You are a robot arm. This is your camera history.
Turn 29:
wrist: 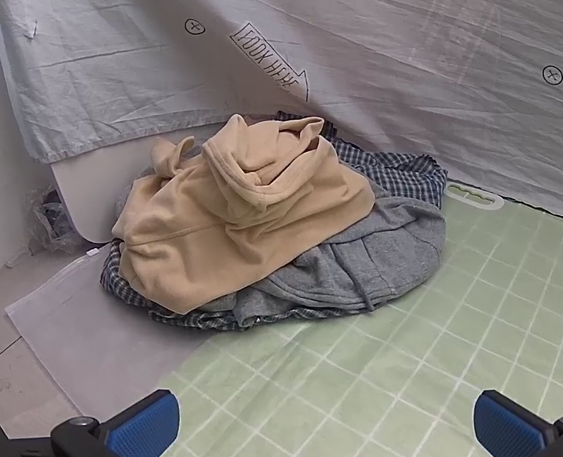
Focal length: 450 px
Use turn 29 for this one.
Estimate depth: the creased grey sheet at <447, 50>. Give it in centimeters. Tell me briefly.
The camera is 55.7 centimetres from the creased grey sheet at <447, 50>.
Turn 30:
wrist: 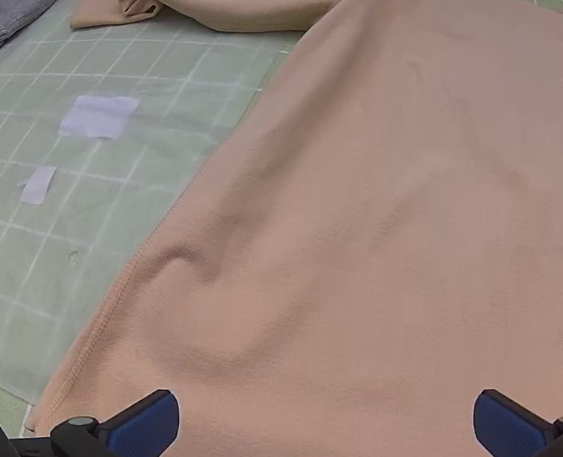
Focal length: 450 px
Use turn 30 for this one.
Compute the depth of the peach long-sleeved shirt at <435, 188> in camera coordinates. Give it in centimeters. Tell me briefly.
It's about 24.5 centimetres away.
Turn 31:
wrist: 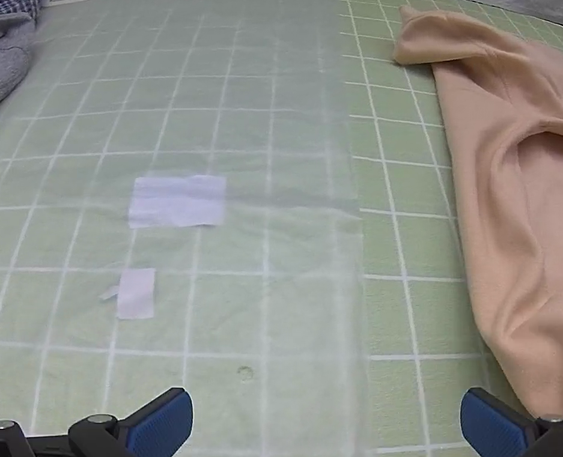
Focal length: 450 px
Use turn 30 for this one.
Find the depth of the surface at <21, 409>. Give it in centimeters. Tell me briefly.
It's about 19.7 centimetres away.
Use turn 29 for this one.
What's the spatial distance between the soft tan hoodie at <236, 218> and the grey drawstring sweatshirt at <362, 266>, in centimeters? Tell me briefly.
Just about 13.7 centimetres.
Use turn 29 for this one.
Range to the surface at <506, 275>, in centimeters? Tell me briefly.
About 44.8 centimetres.
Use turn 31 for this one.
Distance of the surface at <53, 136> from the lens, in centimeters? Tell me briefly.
It's about 29.7 centimetres away.
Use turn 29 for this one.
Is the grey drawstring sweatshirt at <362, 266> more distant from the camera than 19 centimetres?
Yes.
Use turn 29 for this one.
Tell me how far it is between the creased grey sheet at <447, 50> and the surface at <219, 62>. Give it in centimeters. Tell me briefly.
31.5 centimetres
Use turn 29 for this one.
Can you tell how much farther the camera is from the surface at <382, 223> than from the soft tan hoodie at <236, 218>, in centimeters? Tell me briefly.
I'd say 8.6 centimetres.
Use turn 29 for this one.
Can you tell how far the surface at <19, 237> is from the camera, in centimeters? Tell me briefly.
The depth is 54.0 centimetres.
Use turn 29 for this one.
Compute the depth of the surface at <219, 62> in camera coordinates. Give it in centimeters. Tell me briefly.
Approximately 59.6 centimetres.
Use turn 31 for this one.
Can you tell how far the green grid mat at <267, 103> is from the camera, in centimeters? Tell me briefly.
It's about 32.3 centimetres away.
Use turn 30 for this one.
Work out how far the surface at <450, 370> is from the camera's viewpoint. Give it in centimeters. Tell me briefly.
Its depth is about 19.3 centimetres.
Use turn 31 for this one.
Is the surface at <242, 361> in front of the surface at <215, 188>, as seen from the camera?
Yes.
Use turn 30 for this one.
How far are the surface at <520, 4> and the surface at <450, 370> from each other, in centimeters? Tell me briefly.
Around 38.0 centimetres, point to point.
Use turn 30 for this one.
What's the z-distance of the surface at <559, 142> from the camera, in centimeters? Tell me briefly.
Roughly 26.0 centimetres.
